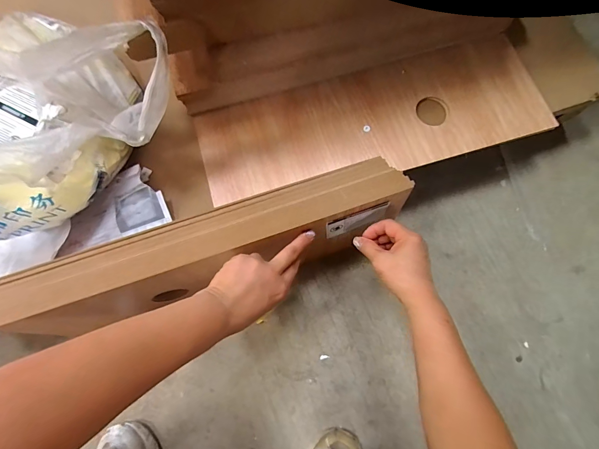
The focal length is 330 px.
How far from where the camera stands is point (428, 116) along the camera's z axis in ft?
1.710

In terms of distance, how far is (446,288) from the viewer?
57.0cm

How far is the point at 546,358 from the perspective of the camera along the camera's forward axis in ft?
1.772

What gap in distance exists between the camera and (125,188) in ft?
1.557

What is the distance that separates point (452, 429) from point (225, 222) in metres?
0.315

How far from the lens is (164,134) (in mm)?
518

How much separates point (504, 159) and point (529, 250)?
17.1 cm

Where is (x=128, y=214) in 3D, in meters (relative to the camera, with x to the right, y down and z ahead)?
(-0.238, -0.014, 0.464)

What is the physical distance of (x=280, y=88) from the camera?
0.523m

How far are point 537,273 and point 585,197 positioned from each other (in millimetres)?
177

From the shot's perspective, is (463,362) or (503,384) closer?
(463,362)

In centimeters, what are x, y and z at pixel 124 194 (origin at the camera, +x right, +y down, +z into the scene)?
(-25.0, -4.3, 47.4)

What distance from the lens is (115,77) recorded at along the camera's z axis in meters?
0.506

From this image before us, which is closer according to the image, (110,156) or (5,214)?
(5,214)

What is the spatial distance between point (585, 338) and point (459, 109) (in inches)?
16.87

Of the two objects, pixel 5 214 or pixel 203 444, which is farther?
pixel 203 444

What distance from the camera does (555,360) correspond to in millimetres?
538

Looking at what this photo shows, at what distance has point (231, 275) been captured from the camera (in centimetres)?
35.9

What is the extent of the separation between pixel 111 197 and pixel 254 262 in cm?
26.2

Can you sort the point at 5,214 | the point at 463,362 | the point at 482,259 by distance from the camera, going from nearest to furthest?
the point at 463,362 < the point at 5,214 < the point at 482,259

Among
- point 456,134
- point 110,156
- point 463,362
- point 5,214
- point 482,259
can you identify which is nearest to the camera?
point 463,362

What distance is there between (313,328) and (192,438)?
0.830 ft

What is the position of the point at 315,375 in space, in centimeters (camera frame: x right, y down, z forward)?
(2.6, 24.4, 53.8)
